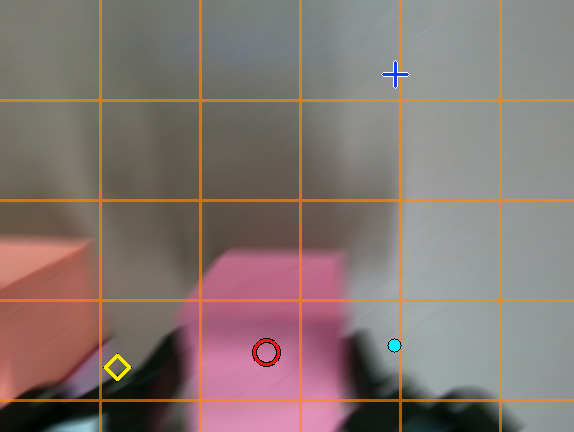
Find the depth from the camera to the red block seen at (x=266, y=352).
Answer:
12.3 cm.
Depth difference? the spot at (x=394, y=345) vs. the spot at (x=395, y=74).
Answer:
3.1 cm.
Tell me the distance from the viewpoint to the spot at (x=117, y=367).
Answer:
20.9 cm.
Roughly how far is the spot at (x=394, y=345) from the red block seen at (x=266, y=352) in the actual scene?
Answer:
9.0 cm.
